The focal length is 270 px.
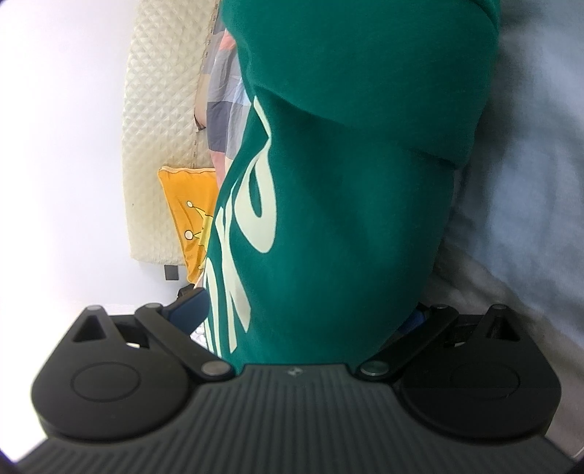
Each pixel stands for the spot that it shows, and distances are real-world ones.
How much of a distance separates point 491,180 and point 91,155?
149.8 centimetres

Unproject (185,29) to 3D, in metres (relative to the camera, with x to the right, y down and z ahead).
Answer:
(-0.457, -0.815, 0.833)

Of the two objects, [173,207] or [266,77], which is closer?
[266,77]

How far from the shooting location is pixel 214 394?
1.91 inches

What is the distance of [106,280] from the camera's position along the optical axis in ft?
4.652

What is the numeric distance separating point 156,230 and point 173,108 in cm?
64.0

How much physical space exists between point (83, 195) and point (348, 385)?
62.32 inches

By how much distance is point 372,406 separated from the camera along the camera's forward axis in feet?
0.149

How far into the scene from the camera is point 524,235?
7.4cm

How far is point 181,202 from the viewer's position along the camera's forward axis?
1113 mm

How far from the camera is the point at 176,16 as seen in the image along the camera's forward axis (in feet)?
2.588

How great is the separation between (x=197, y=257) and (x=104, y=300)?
971 millimetres

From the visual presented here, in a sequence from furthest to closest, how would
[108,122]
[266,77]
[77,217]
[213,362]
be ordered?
[77,217], [108,122], [266,77], [213,362]

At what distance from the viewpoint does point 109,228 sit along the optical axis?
127.2 centimetres

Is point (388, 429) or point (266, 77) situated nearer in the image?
point (388, 429)

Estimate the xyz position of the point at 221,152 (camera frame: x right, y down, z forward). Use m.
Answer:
(-0.243, -0.236, 0.828)

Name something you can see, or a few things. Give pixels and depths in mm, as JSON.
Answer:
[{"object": "cushion", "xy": [190, 219], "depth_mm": 1140}]

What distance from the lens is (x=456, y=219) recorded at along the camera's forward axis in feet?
0.355
